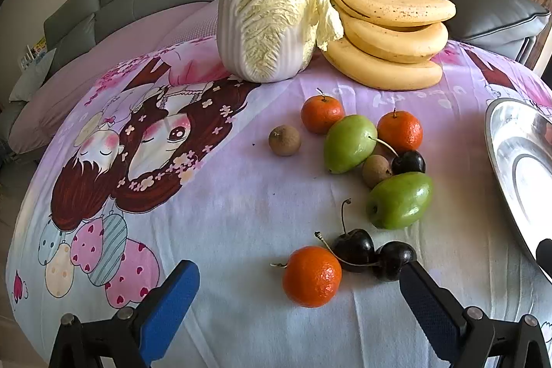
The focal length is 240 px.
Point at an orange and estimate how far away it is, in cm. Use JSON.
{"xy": [313, 275], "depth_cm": 12.4}
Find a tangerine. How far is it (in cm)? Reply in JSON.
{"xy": [321, 111], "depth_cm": 19.1}
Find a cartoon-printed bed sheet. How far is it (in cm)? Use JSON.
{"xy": [160, 170], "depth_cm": 20.7}
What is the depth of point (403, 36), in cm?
19.9
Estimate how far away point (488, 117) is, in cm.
16.9
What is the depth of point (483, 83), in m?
0.248
